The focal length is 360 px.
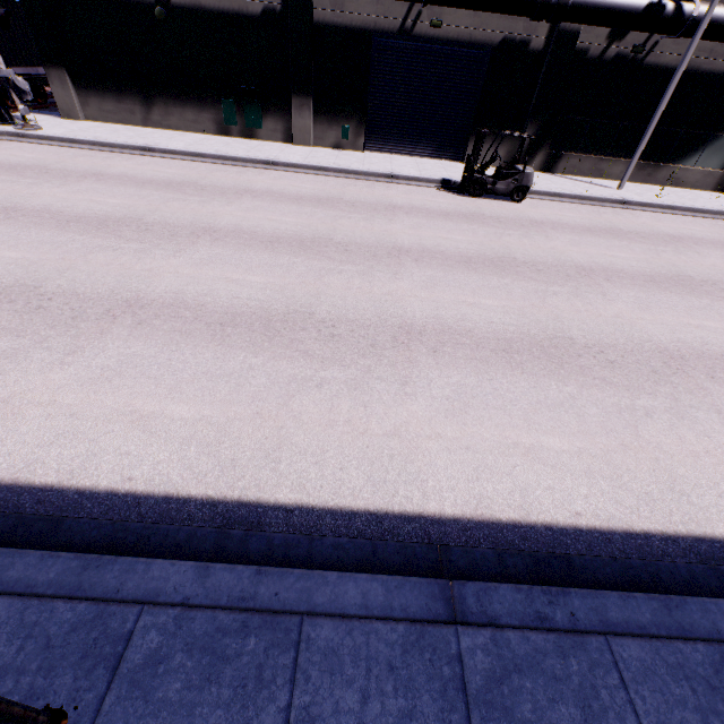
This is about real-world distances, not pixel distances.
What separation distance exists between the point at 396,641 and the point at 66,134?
2103 centimetres

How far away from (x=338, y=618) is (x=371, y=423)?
233 cm

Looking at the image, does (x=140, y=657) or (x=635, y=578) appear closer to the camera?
(x=140, y=657)

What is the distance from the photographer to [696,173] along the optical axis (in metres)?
18.2

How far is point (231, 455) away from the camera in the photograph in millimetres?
4289

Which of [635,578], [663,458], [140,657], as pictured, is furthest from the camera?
[663,458]

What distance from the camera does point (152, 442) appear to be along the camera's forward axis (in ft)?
14.2

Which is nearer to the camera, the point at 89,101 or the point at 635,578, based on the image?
the point at 635,578

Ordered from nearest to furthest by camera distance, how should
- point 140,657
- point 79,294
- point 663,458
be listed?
point 140,657, point 663,458, point 79,294

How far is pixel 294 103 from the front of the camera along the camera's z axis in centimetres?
1666

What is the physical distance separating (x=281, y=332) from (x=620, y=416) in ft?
18.1

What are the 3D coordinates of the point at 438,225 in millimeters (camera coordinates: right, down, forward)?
(2398, -4280, 11367)

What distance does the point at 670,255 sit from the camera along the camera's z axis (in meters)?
11.3

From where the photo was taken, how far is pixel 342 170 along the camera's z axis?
15008mm

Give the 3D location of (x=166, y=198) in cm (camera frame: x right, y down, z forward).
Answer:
(-590, -494, 1094)

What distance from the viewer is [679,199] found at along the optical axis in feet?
54.1

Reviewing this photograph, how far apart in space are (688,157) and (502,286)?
58.9 ft

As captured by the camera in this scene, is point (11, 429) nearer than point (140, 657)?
No

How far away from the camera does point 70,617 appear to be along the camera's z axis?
2.76 meters

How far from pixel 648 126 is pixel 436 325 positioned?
16.5m

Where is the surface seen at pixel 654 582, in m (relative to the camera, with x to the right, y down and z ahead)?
(2.87, 2.16, 3.56)

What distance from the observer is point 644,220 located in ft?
46.6

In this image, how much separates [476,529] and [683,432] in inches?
151
